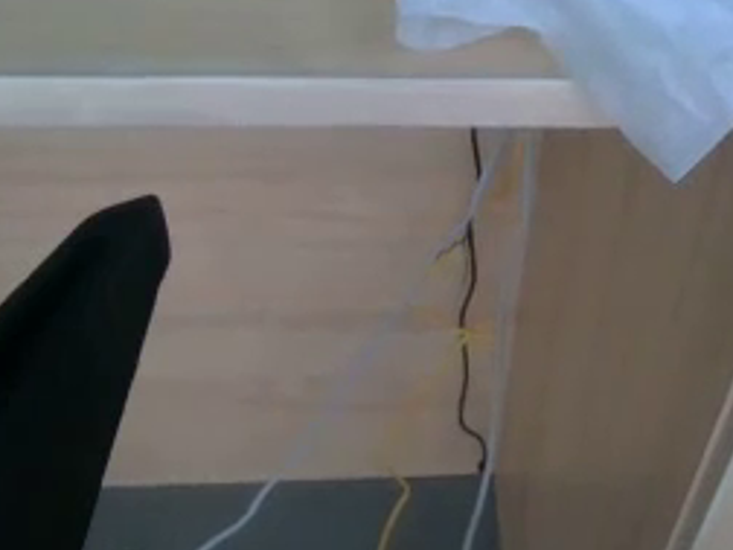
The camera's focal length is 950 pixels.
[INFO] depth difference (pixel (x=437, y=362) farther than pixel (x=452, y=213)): 15.8 cm
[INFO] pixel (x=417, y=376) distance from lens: 113.2 cm
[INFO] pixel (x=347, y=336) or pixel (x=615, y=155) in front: pixel (x=615, y=155)
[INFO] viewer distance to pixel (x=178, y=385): 115.5 cm
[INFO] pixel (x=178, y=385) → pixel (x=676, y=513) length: 73.9 cm
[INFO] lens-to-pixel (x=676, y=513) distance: 52.7 cm
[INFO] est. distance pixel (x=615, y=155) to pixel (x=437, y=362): 51.9 cm
